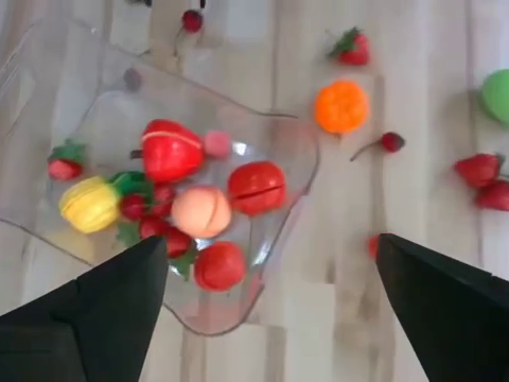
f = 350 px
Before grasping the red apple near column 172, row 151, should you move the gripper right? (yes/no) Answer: no
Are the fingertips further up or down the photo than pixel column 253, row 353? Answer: In the photo, the fingertips appear further up.
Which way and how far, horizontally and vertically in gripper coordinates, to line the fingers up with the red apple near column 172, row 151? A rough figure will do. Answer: The gripper should go 8 centimeters to the left and 2 centimeters down.
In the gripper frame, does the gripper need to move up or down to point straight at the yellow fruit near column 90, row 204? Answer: It's down.
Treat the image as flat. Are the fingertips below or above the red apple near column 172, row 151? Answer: In the image, the fingertips are below the red apple near column 172, row 151.
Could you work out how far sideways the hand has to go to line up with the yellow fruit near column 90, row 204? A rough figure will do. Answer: Around 15 centimeters to the left.
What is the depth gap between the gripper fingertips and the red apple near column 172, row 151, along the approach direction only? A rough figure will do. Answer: The red apple near column 172, row 151 is 21 centimeters ahead.
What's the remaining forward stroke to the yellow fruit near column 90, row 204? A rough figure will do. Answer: About 19 centimeters along the axis.
